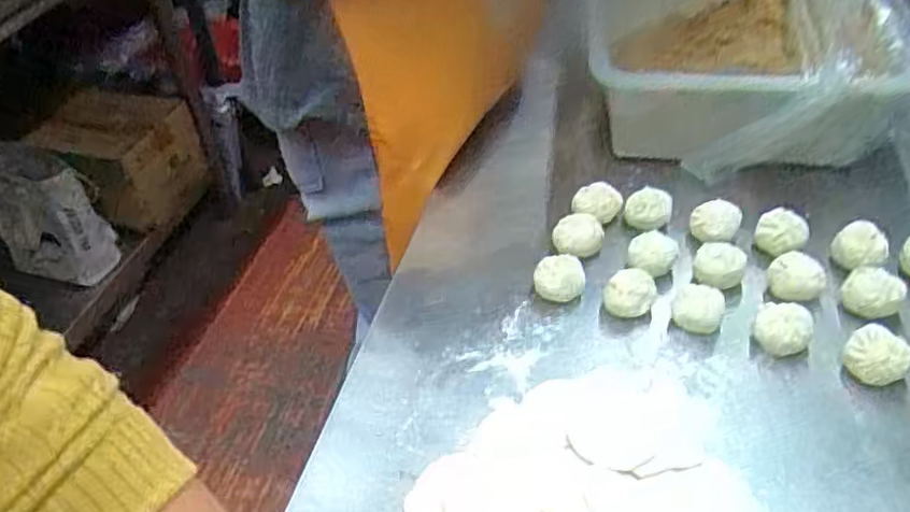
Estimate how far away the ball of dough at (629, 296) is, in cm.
56.1
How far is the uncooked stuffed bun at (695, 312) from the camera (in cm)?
54.5
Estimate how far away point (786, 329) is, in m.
0.512
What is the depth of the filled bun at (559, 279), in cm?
57.8
